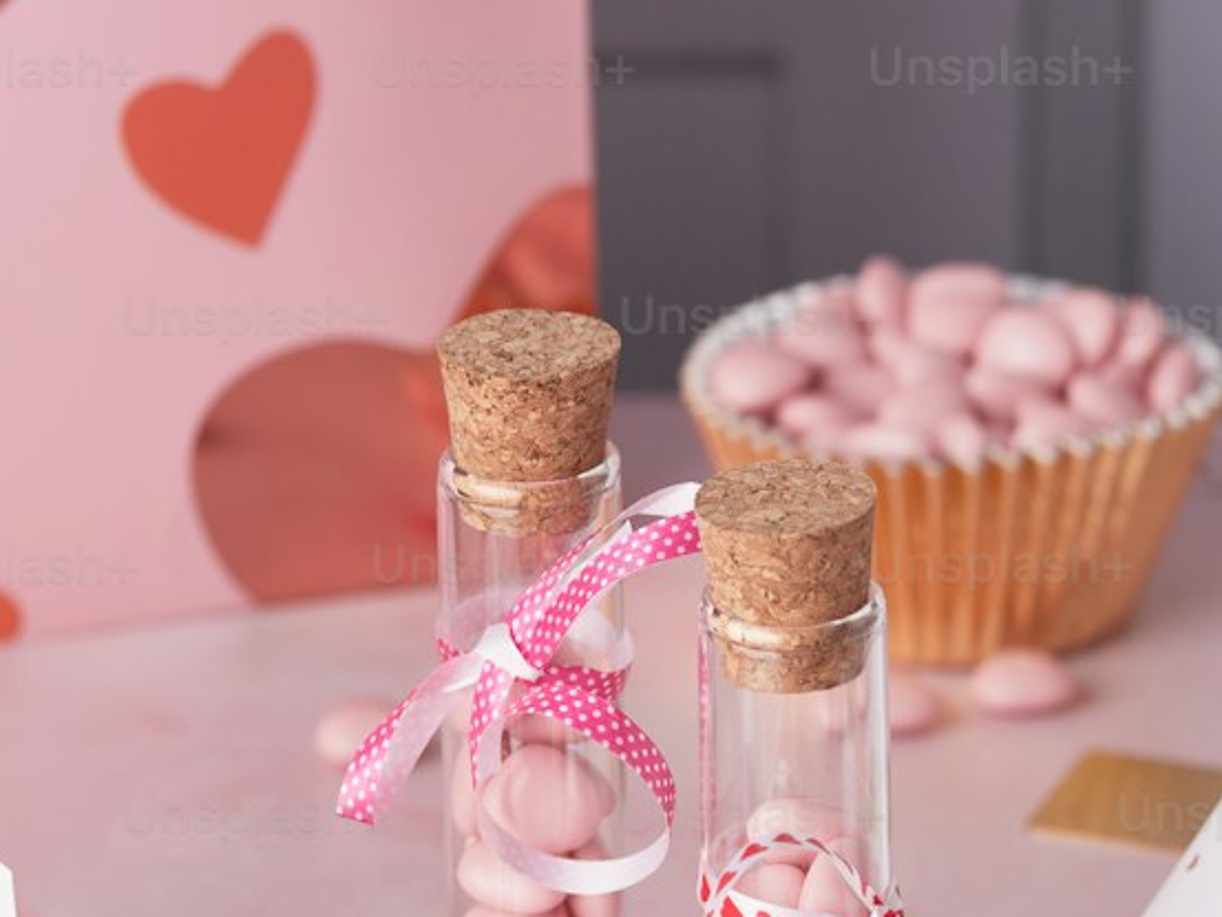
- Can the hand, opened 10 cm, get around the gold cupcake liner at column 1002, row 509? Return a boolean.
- true
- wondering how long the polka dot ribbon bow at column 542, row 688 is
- 5.5 cm
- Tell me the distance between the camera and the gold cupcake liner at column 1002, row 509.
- 81.3 cm
